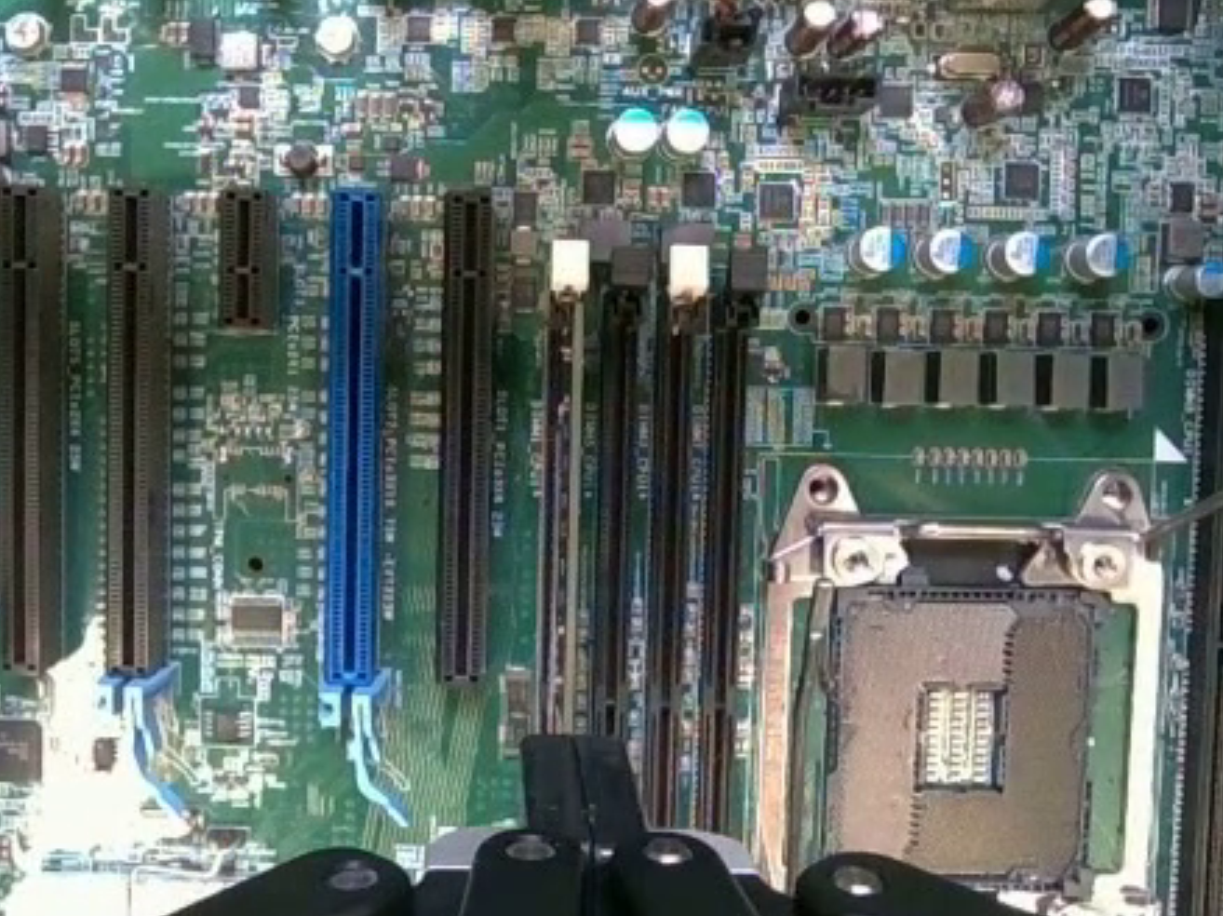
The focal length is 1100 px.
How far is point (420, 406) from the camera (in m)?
0.208
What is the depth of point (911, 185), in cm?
20.5
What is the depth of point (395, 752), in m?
0.211
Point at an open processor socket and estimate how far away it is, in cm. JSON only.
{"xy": [961, 721], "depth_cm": 20.8}
